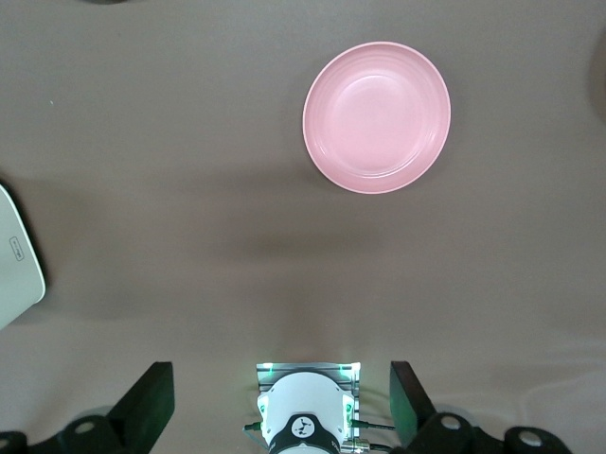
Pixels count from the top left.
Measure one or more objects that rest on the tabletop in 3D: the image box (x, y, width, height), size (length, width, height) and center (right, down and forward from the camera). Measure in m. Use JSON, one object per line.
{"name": "pink plate", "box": [303, 43, 148, 151], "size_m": [0.192, 0.190, 0.021], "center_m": [0.101, -0.145, 0.505]}

